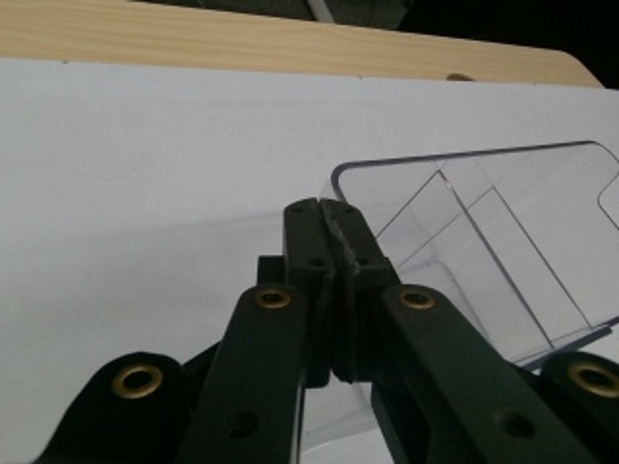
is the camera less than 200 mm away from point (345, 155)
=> No.
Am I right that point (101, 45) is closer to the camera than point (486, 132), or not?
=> Yes.
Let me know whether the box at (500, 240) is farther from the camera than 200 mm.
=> Yes.
